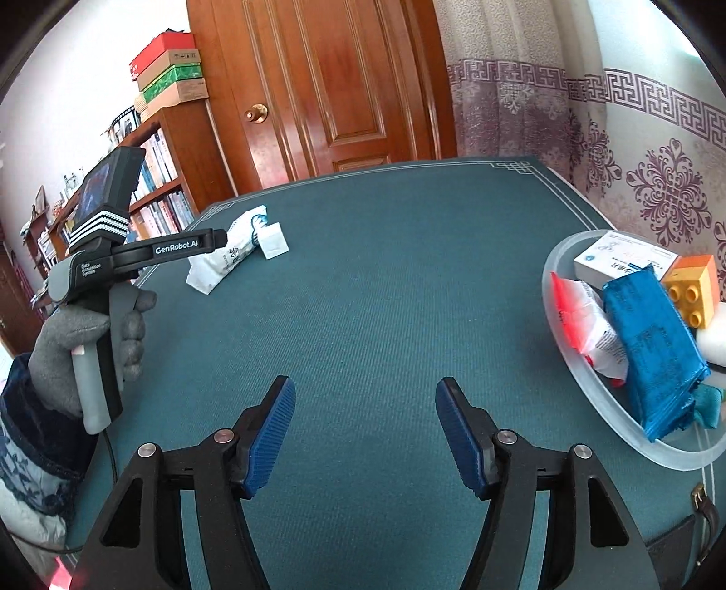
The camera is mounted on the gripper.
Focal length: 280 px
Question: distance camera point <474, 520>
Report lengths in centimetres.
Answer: 10.2 centimetres

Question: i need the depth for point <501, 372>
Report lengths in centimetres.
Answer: 16.1 centimetres

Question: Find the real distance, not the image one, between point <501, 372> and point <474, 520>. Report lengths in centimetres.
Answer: 9.4 centimetres

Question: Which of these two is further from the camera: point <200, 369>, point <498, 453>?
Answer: point <200, 369>

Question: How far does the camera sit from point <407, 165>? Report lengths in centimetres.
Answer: 48.4 centimetres

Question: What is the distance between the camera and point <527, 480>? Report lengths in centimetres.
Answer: 5.3 centimetres

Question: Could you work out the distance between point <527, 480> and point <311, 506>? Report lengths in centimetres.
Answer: 12.0 centimetres

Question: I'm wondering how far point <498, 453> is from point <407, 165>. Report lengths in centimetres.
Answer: 52.4 centimetres

